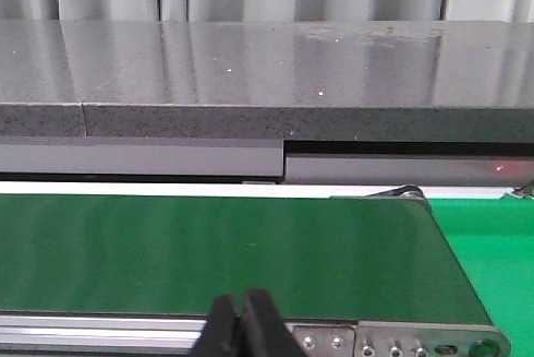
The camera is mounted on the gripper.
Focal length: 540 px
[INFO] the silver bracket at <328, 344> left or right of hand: right
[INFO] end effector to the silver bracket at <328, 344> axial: 15 centimetres
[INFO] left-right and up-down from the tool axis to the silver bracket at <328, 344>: right: 5 centimetres, then down: 12 centimetres
